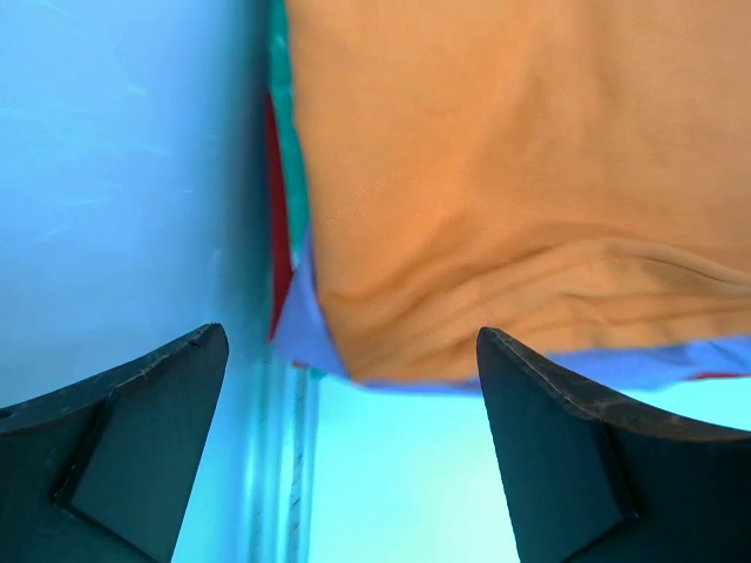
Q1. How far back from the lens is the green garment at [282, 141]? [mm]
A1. 279 millimeters

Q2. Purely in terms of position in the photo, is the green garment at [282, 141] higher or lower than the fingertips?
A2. higher

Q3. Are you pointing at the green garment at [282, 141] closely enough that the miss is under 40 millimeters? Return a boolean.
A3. false

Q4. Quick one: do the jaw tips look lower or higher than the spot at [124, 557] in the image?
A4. higher

